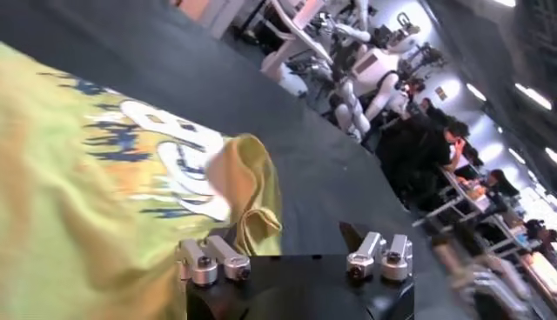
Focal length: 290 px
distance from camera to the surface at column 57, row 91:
0.227 metres
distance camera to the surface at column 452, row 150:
2.871 metres
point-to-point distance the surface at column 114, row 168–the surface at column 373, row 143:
3.560 metres
